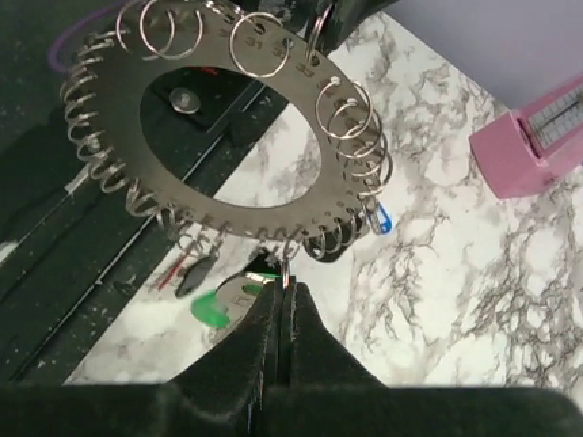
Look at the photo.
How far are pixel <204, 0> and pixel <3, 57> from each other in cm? 37.0 cm
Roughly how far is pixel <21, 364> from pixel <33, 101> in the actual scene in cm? 22.6 cm
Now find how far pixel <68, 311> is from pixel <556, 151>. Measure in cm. 52.5 cm
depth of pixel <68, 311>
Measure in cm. 40.4 cm
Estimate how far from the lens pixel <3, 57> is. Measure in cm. 47.5 cm
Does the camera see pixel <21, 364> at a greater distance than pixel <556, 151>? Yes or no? No
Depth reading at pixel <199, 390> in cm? 7.8 cm
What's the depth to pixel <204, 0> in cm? 18.7 cm
